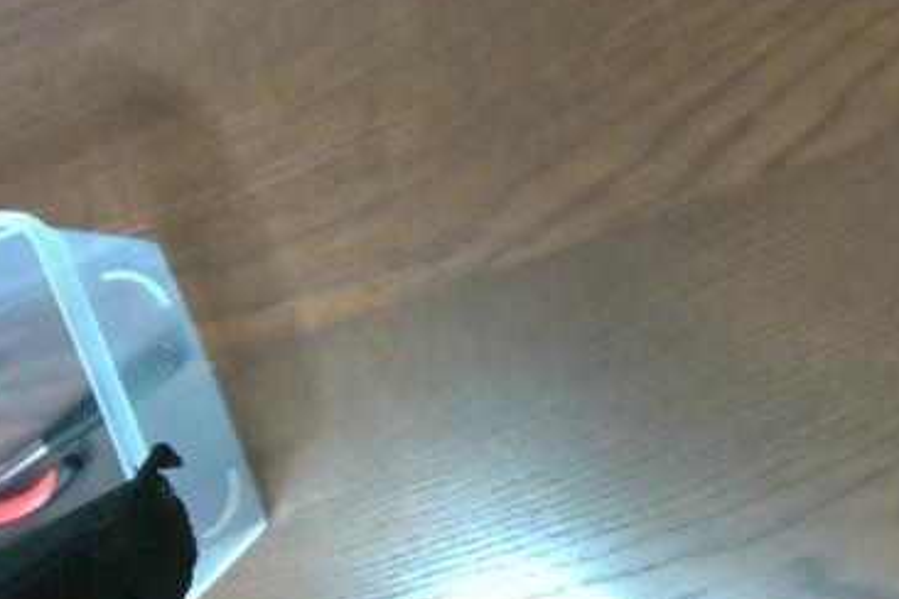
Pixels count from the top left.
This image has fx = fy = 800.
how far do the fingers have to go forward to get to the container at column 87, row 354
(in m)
0.195 meters
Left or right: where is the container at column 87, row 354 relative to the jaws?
Left
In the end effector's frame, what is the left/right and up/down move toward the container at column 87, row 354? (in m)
Left 0.190 meters / down 0.098 meters
